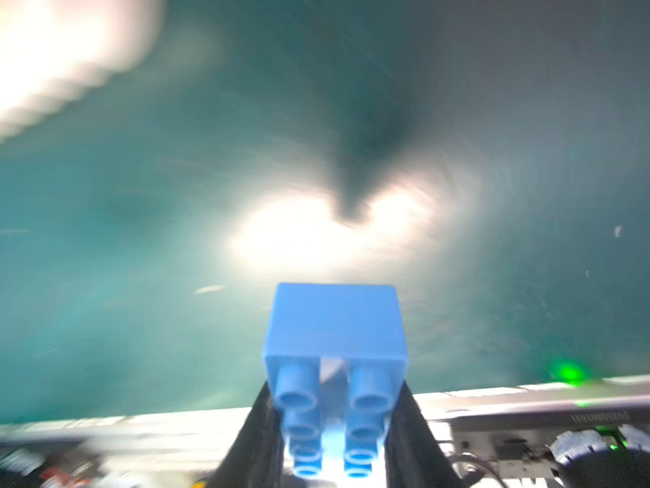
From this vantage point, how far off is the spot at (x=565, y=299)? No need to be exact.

~6 inches

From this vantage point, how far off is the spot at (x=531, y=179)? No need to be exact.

~5 inches

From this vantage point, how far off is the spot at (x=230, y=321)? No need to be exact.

~8 inches

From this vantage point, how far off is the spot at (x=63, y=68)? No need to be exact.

~5 inches

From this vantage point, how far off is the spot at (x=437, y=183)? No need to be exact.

~5 inches

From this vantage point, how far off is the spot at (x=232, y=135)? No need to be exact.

~5 inches

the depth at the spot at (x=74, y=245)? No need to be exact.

~7 inches

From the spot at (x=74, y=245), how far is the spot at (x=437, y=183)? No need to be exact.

~9 inches

